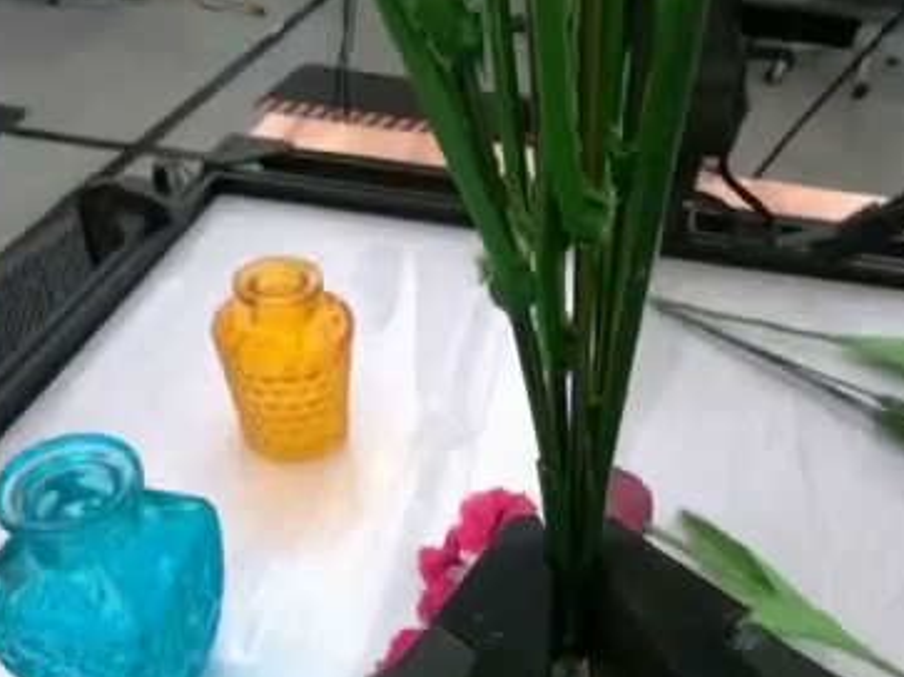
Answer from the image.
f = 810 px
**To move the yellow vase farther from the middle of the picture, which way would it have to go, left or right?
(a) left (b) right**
(a) left

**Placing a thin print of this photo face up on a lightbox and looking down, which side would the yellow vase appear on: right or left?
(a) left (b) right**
(a) left

